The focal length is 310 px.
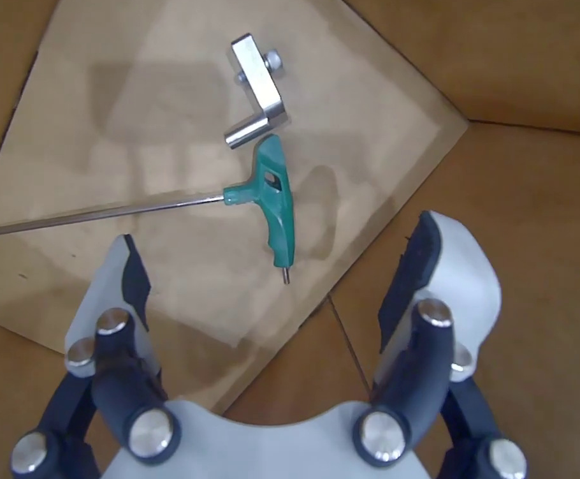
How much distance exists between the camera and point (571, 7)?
73mm

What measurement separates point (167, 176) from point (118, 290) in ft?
0.32

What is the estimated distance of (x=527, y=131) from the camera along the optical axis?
0.13 metres

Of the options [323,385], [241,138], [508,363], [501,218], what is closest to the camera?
[508,363]

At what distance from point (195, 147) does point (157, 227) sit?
0.178 feet

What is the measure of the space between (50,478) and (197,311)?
0.15m

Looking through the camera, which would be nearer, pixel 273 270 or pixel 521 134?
pixel 521 134

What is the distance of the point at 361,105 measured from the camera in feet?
0.54

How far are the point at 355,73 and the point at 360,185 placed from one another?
6.3 cm

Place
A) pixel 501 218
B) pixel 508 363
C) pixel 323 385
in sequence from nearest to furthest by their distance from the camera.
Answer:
pixel 508 363 < pixel 501 218 < pixel 323 385

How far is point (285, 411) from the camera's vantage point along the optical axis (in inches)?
7.66

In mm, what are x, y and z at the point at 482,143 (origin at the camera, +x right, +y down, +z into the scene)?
(99, -49, 153)

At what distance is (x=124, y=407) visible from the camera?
0.208 ft

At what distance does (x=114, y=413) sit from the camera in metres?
0.06

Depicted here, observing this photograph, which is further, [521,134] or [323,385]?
[323,385]

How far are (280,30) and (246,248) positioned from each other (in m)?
0.12

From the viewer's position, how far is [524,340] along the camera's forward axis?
104mm

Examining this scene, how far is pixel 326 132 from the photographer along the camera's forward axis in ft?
0.56

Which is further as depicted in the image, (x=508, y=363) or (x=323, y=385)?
(x=323, y=385)

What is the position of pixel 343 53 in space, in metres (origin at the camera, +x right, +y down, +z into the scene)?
(0.028, -0.097, 0.153)

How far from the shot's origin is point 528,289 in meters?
0.11

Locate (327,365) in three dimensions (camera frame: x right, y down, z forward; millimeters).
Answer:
(22, 75, 186)

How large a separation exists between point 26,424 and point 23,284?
8.7 cm
